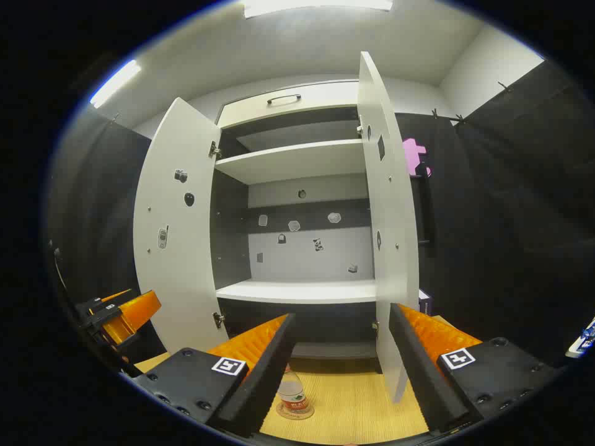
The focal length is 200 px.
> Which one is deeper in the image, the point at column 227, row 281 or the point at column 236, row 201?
the point at column 236, row 201
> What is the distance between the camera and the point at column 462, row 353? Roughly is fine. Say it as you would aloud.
forty-six millimetres
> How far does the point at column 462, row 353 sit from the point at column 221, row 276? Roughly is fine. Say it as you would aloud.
seven hundred millimetres
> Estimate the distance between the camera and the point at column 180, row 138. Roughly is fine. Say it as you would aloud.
four hundred forty-three millimetres
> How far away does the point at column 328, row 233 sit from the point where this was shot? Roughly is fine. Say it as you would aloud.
seven hundred sixty-eight millimetres
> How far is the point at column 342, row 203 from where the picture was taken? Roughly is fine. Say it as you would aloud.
seven hundred sixty-two millimetres
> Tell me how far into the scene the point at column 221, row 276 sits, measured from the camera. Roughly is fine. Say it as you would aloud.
six hundred forty-one millimetres
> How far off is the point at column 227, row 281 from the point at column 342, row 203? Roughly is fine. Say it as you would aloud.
five hundred fifty-four millimetres
